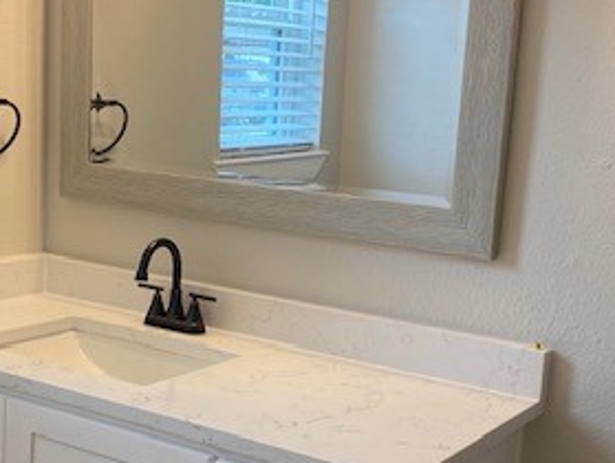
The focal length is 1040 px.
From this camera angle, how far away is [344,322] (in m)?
2.01

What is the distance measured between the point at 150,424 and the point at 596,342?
77cm

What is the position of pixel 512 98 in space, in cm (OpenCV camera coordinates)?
(36, -23, 182)

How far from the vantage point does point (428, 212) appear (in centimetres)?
191

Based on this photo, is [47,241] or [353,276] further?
[47,241]

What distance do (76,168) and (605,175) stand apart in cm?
118

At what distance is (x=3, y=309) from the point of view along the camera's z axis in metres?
2.26

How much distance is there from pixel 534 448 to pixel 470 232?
40 centimetres

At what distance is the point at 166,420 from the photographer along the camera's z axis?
5.29 feet

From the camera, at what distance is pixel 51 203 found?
7.95 ft

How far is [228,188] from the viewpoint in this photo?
7.06 ft

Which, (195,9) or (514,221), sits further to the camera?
(195,9)

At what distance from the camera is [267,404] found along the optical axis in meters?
1.71

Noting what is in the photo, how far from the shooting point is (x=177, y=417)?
161cm

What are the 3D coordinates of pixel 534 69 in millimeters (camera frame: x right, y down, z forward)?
(389, -277, 1804)

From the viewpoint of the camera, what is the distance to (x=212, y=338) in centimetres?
212

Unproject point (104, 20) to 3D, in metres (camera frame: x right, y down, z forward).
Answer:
(-0.45, -0.46, 2.28)

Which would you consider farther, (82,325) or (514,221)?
(82,325)

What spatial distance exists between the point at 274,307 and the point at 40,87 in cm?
79

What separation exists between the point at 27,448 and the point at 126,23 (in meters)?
0.96

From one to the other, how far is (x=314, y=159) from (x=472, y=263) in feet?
1.26
